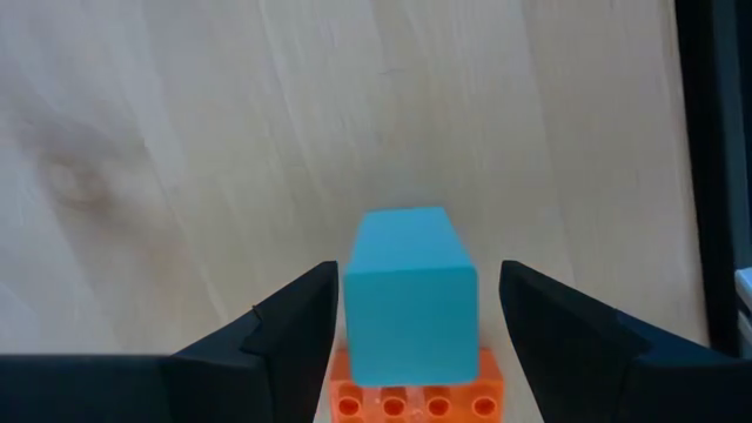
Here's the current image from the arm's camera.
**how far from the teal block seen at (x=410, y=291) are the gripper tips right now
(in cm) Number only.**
1.9

